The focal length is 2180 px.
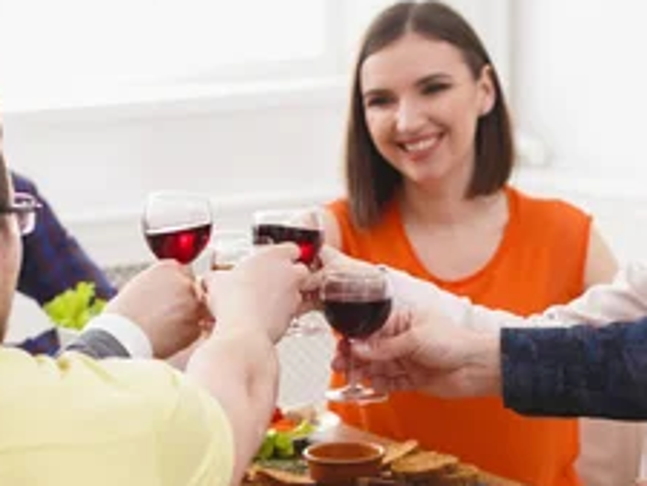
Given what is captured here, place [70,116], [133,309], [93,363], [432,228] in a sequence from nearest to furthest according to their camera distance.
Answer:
[93,363], [133,309], [432,228], [70,116]

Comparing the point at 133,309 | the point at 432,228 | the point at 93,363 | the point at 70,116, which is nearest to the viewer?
the point at 93,363

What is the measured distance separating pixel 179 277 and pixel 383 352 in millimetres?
740

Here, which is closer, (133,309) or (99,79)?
(133,309)

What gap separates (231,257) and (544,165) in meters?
3.30

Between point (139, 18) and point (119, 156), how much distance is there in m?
0.48

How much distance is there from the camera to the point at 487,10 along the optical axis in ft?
19.6

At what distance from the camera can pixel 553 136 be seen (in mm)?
5945

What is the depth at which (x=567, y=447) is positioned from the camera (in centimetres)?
390

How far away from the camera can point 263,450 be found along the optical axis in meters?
3.32

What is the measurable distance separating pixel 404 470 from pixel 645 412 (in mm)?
353

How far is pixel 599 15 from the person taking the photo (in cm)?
576

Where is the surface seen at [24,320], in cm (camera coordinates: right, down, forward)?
(-74, 19, 537)

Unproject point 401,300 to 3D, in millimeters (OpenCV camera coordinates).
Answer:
(121, 89, 3397)

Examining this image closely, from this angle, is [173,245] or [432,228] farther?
[432,228]

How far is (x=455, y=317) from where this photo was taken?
3523 millimetres

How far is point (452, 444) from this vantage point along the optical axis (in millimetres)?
3775

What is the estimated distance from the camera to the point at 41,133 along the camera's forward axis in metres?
5.56

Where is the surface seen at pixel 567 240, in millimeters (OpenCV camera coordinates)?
(444, -5, 3992)

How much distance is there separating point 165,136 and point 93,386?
12.9 ft

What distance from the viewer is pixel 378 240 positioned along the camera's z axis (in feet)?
13.1

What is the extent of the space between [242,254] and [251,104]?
10.5 feet
